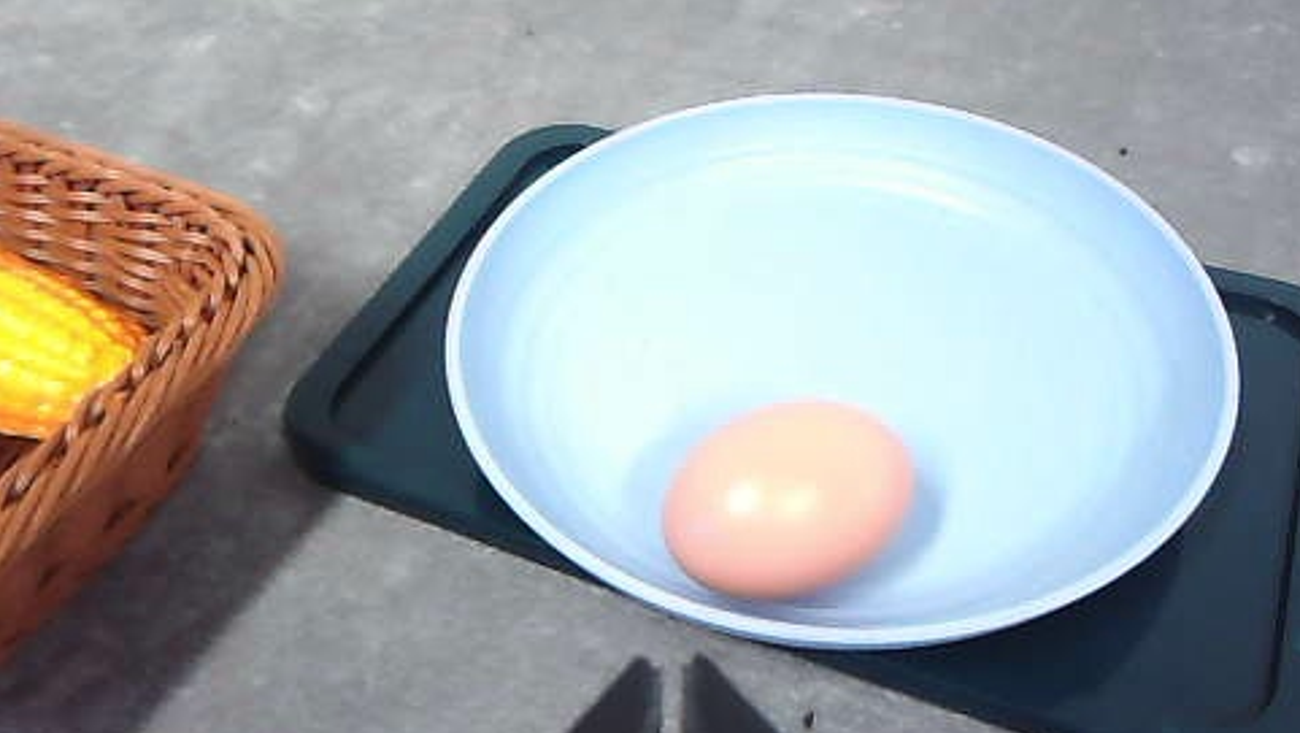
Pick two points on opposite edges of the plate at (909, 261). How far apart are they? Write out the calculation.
Real span ≈ 19.2 cm
Edge pixels: (447, 371), (1236, 371)
Apparent span = 1236 − 447 = 789 px
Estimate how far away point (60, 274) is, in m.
0.34
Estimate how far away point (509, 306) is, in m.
0.34
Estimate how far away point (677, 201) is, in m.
0.37
